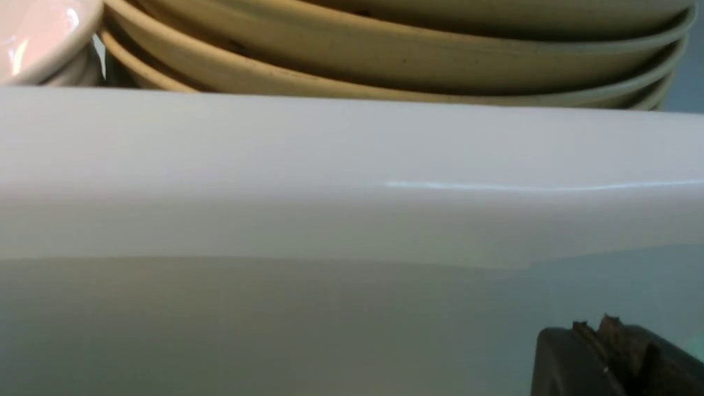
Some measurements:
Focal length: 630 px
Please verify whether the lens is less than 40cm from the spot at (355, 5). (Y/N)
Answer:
Y
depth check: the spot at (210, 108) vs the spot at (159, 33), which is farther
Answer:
the spot at (159, 33)
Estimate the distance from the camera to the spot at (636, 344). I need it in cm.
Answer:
approximately 10cm
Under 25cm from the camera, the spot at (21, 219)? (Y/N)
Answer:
Y
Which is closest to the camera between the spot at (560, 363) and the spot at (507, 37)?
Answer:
the spot at (560, 363)
